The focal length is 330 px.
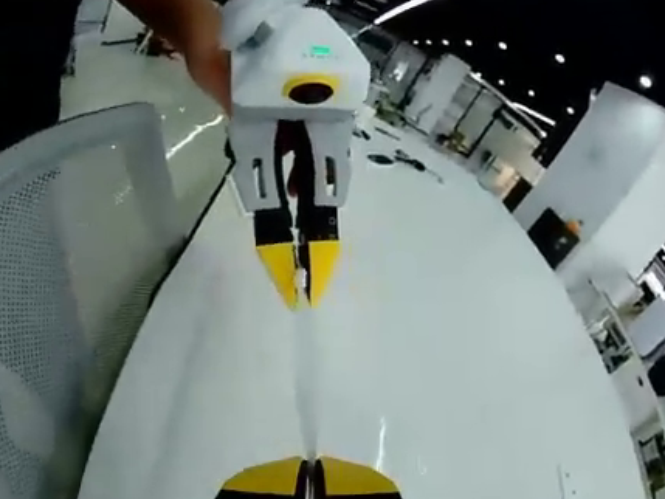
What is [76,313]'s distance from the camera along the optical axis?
0.625ft

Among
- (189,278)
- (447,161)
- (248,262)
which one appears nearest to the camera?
(189,278)

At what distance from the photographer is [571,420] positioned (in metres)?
0.443

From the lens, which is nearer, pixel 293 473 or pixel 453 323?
pixel 293 473

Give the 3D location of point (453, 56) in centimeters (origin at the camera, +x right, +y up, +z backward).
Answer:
(213.5, 345.0, -476.1)

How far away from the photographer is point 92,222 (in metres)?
0.219

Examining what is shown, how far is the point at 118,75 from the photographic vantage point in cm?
292.5

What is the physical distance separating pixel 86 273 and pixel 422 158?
1.294 metres

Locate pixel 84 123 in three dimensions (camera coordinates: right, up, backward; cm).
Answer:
(-19.7, 11.5, -19.9)

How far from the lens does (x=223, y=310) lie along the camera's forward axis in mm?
296

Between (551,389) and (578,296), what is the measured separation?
2195mm

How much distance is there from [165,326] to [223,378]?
70mm

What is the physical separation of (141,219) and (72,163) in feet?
0.328

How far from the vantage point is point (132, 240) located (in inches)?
10.57

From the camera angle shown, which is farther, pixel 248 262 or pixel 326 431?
pixel 248 262

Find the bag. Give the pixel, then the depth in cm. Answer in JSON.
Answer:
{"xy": [309, 368], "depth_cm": 29.2}

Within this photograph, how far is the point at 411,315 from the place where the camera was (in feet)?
1.425

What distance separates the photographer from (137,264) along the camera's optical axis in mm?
271
